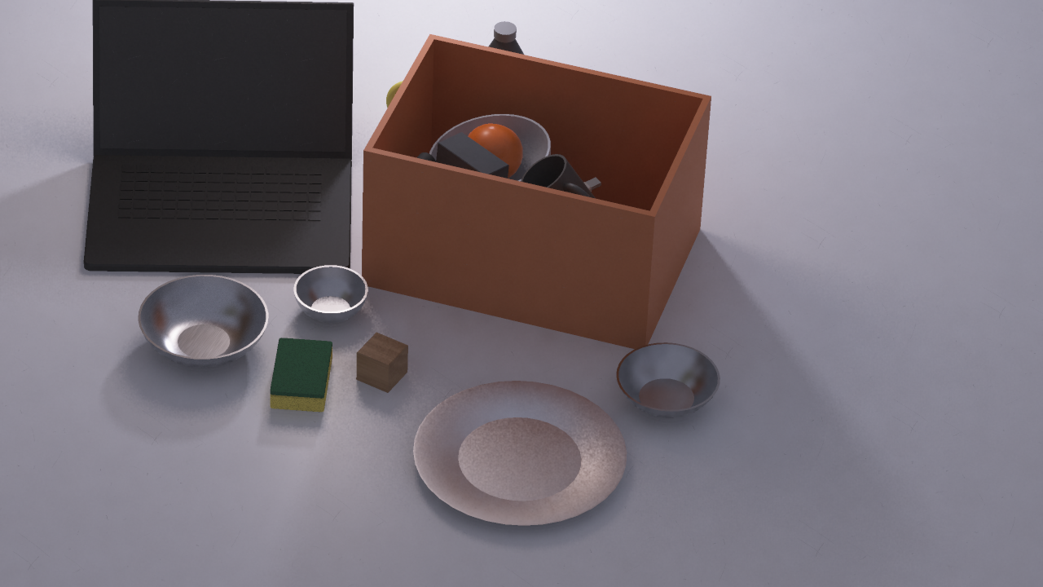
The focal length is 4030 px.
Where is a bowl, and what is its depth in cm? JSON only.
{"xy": [667, 379], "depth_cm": 505.2}
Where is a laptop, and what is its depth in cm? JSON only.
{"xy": [221, 136], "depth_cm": 534.0}
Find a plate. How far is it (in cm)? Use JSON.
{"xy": [520, 452], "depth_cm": 493.8}
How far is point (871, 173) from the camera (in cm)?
539.2
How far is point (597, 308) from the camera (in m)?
5.077
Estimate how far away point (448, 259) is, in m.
5.103
